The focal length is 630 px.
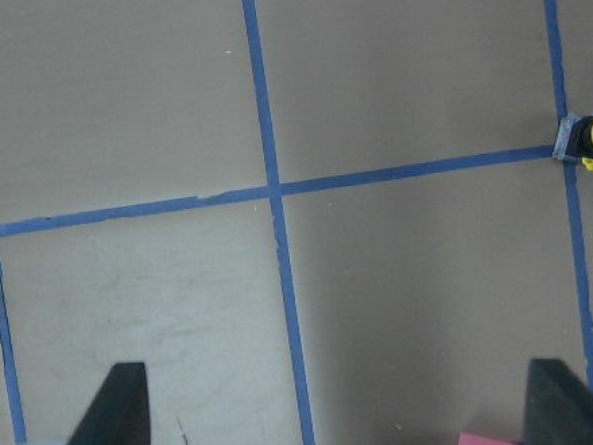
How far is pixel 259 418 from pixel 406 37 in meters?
0.334

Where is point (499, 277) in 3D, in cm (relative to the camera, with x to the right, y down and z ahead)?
(16.5, 4.4, 51.4)

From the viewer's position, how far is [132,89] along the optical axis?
0.510 meters

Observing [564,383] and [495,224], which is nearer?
[564,383]

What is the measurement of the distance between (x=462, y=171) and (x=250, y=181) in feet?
0.566

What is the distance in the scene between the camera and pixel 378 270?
516 millimetres

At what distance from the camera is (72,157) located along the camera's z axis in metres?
0.514

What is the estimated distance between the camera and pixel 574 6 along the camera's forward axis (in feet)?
1.648

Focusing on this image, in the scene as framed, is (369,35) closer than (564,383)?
No

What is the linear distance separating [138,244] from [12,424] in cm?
18.6

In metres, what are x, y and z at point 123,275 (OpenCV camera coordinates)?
(-0.143, 0.044, 0.519)

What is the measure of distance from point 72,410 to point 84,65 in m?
0.286

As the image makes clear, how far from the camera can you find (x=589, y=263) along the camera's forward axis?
0.513 metres

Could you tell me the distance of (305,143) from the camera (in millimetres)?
511

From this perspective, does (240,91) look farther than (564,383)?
Yes

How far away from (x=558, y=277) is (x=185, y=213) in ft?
1.011

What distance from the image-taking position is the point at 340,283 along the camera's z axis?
517mm

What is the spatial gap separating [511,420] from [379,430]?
0.109 metres

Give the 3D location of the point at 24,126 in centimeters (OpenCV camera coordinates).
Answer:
(-22.2, -7.9, 51.3)

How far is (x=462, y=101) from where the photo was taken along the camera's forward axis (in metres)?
0.508

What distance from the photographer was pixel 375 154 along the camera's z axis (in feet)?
1.676
